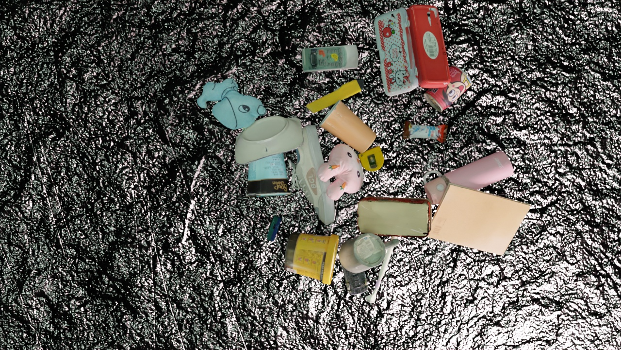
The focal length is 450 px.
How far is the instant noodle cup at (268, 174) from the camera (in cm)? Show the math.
Opposite edges: (248, 175), (287, 175)
Actual size across the line of sight ≈ 9.5 cm
Size in pixels = 287 - 248 = 39 px
Distance from the camera = focal length * actual size / size in pixels = 450 * 9.5 / 39 = 109.6 cm
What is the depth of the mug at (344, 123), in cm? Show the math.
Opposite edges: (328, 112), (373, 142)
Actual size across the line of sight ≈ 13.0 cm
Size in pixels = sqrt((373 - 328)^2 + (142 - 112)^2) = 54 px
Distance from the camera = focal length * actual size / size in pixels = 450 * 13.0 / 54 = 108.3 cm
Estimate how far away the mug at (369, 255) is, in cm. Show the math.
Opposite edges: (340, 262), (399, 239)
Actual size across the line of sight ≈ 14.9 cm
Size in pixels = sqrt((399 - 340)^2 + (262 - 239)^2) = 63 px
Distance from the camera = focal length * actual size / size in pixels = 450 * 14.9 / 63 = 106.4 cm
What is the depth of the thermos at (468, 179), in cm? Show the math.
Opposite edges: (425, 191), (510, 160)
Actual size across the line of sight ≈ 21.7 cm
Size in pixels = sqrt((510 - 425)^2 + (191 - 160)^2) = 90 px
Distance from the camera = focal length * actual size / size in pixels = 450 * 21.7 / 90 = 108.5 cm
